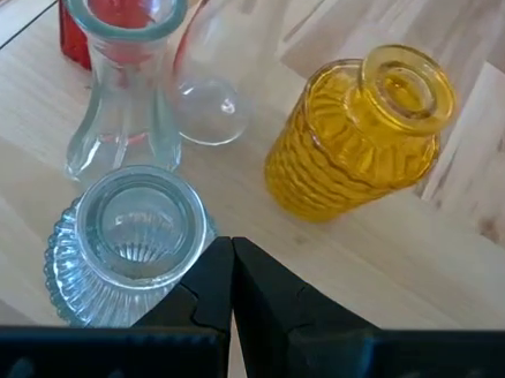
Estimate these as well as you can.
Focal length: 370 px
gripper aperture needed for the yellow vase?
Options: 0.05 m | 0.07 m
0.07 m

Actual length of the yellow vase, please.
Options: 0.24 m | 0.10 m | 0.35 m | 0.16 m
0.10 m

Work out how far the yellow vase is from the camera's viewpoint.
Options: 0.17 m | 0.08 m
0.17 m

